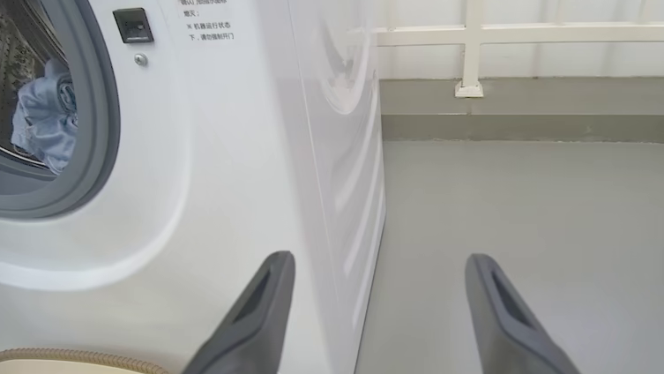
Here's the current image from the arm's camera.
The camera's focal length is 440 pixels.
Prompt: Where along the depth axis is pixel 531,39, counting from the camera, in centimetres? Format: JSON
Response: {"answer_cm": 91.8}

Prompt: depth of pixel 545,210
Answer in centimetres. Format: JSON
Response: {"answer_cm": 75.4}

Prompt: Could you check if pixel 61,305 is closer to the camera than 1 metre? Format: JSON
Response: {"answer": true}

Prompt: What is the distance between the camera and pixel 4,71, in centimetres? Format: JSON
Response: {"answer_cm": 55.7}

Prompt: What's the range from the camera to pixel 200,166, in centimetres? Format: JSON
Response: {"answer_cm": 32.1}

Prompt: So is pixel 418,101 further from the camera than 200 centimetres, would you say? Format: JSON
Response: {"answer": false}

